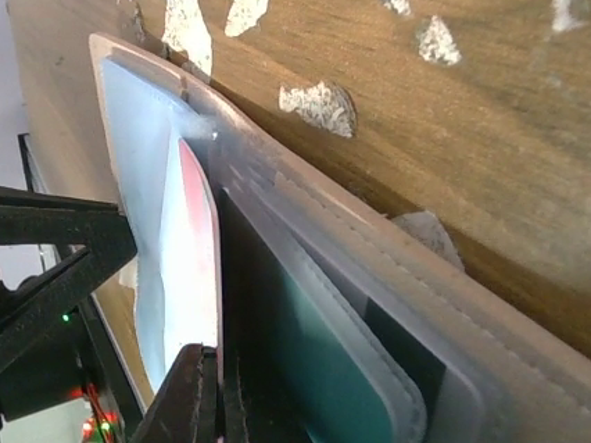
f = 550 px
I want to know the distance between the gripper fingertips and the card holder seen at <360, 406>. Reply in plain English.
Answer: The straight-line distance between the gripper tips and the card holder seen at <360, 406> is 28 millimetres.
